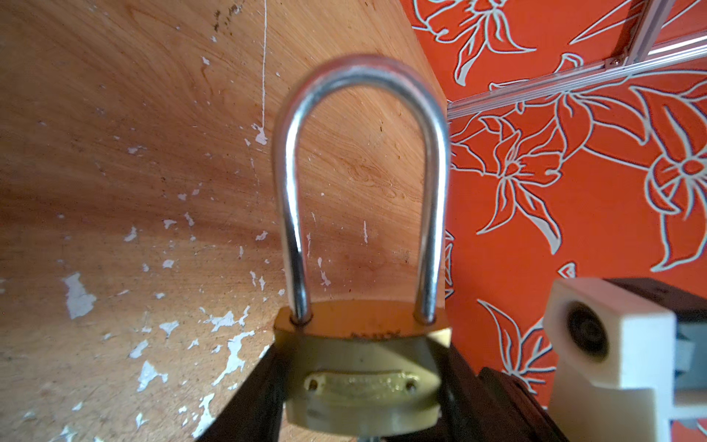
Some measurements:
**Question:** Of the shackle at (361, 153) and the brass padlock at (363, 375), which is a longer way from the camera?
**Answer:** shackle

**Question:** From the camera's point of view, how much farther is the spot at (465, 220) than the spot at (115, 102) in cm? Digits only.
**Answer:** 56.6

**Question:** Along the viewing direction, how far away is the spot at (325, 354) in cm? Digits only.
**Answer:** 7.4

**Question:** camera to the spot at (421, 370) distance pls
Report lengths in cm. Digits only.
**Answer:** 7.7

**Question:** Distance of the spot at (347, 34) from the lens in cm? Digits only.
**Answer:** 31.5

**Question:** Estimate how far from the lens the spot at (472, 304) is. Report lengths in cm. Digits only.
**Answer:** 64.9

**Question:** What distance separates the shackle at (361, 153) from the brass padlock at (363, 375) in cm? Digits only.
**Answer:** 28.2

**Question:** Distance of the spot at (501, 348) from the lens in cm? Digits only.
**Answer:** 59.6

